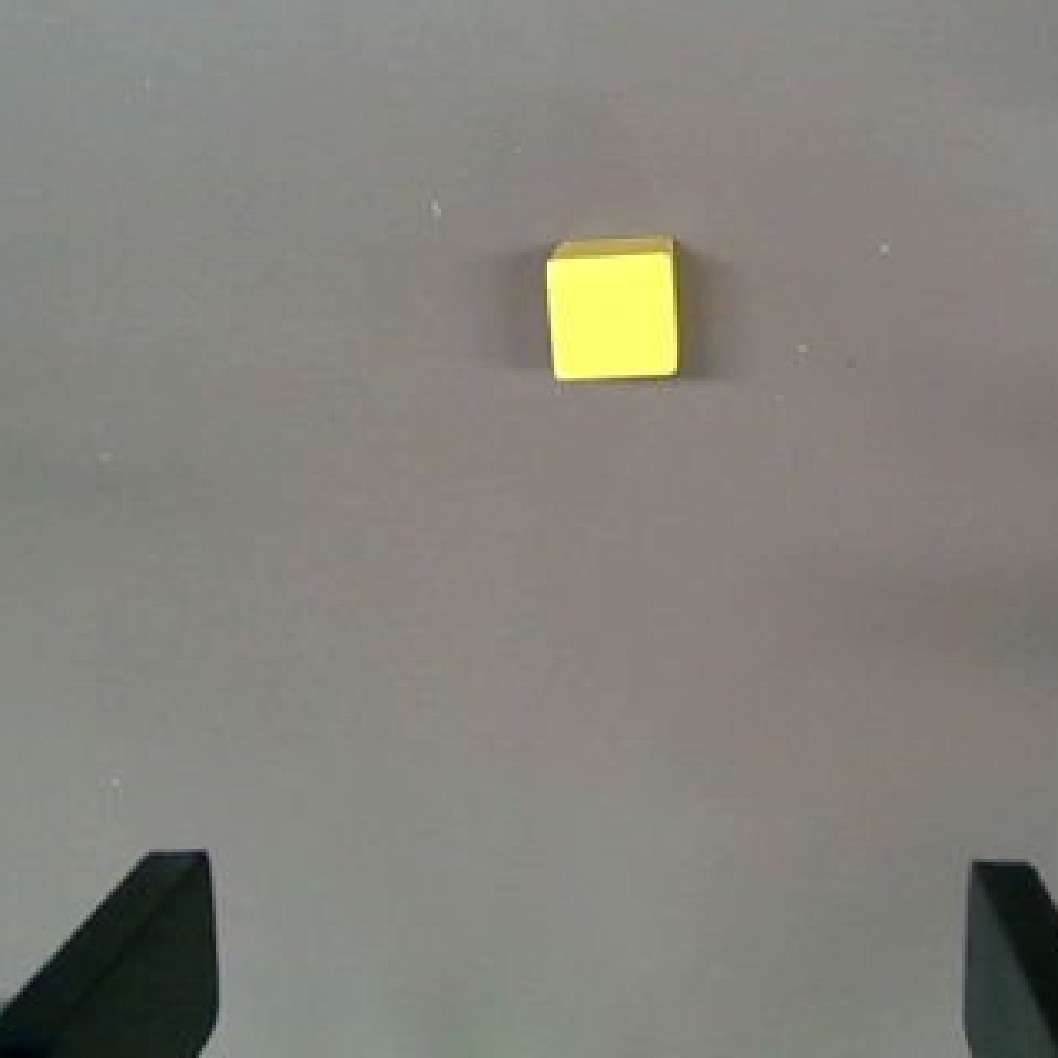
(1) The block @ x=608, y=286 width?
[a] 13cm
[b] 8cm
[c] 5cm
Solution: c
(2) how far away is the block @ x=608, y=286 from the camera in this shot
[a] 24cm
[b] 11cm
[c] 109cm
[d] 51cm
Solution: d
